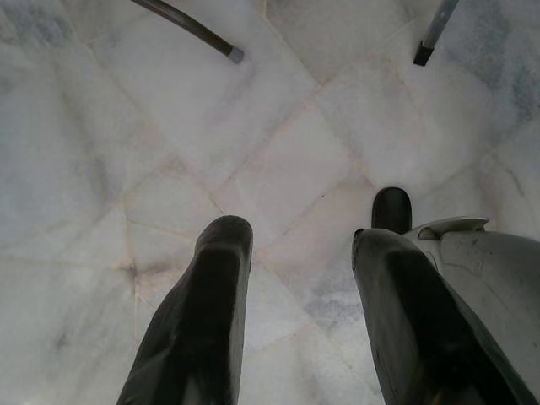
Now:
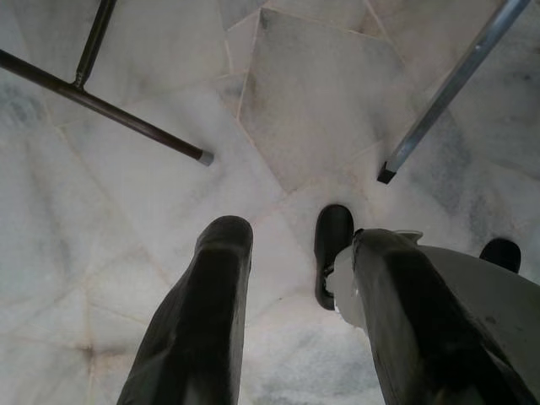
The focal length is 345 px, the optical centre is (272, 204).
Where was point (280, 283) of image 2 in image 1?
[321, 178]
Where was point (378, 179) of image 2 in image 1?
[414, 61]
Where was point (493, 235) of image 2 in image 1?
[539, 107]
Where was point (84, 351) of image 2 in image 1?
[128, 271]
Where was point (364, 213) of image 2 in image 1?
[400, 99]
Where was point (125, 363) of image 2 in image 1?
[169, 279]
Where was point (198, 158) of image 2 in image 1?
[228, 53]
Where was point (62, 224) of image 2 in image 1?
[96, 142]
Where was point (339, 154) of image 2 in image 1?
[371, 39]
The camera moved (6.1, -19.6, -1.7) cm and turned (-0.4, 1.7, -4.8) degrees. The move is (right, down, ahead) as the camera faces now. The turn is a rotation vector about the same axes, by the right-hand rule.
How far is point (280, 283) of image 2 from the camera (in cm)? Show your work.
Same point in image 1: (321, 178)
Lens distortion: small
Without the rotation = (321, 178) rotated by (0.4, -1.7, 4.8) degrees = (313, 179)
Shift in y = 179 - 283 = -104 px
Pixels from centre = 179 - 204 = -25 px
Depth = (focal length * move down - pixels from centre * move ahead) / shift = (345 * (-19.6) - (-25) * (-1.7)) / (-104) = (-6762 - 42.5) / (-104) = -6804.5 / (-104) = 65.4 cm
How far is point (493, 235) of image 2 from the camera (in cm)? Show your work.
Same point in image 1: (539, 107)
Lens distortion: small
Without the rotation = (539, 107) rotated by (0.4, -1.7, 4.8) degrees = (530, 128)
Shift in y = 128 - 235 = -107 px
Pixels from centre = 128 - 204 = -76 px
Depth = (focal length * move down - pixels from centre * move ahead) / shift = (345 * (-19.6) - (-76) * (-1.7)) / (-107) = (-6762 - 129.2) / (-107) = -6891.2 / (-107) = 64.4 cm
